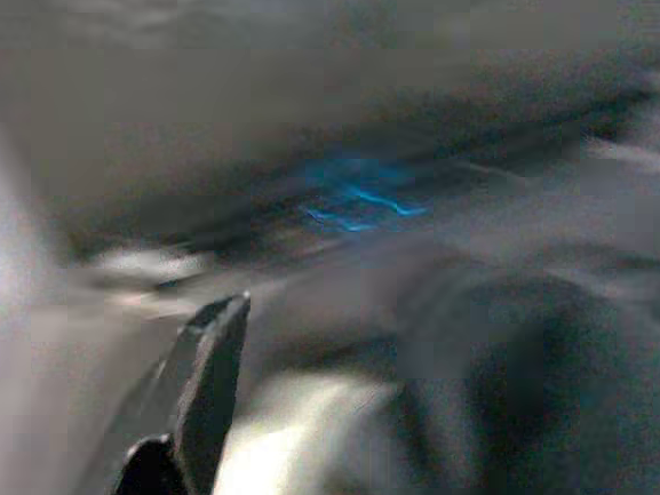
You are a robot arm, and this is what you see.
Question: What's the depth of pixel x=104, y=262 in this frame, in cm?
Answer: 21.4 cm or so.

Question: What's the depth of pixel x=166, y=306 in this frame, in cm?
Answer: 22.5 cm or so.

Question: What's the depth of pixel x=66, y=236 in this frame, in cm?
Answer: 20.4 cm or so.

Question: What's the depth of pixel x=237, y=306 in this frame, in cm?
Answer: 8.8 cm or so.

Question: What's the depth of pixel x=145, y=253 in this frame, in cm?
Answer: 21.9 cm or so.

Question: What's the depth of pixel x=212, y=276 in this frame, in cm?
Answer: 23.1 cm or so.

